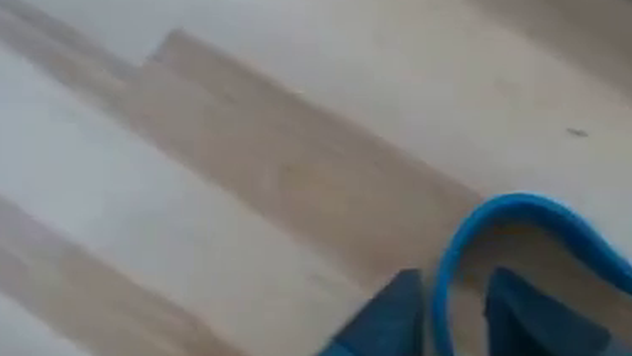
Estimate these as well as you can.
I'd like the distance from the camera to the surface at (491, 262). 11.9 centimetres
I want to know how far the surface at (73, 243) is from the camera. 13.2 centimetres
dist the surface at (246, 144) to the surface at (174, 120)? 1.8 centimetres
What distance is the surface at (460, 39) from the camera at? 13.3 centimetres
